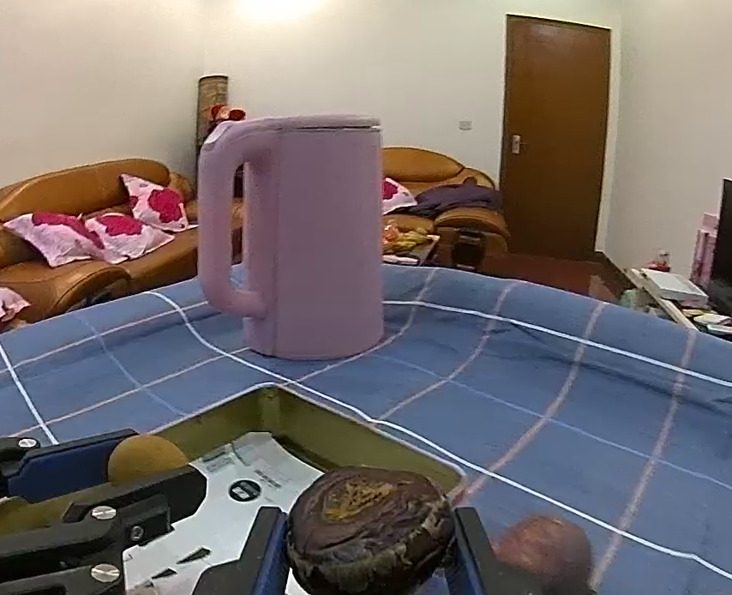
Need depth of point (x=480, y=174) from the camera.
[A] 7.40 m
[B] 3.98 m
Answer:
[B]
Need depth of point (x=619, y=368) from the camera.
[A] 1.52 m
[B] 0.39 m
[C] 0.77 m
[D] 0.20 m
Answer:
[B]
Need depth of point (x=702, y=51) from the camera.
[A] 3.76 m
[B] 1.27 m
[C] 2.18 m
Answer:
[C]
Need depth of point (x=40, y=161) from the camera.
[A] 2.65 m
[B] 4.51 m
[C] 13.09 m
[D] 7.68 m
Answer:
[A]
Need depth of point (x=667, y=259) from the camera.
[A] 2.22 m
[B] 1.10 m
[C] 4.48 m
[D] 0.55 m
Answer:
[A]
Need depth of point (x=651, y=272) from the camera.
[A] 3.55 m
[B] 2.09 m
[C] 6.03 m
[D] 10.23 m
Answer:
[B]
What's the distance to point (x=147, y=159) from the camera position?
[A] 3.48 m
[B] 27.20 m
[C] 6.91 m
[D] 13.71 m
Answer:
[A]
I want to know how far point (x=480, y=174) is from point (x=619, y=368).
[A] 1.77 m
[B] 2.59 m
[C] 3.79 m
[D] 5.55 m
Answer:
[C]
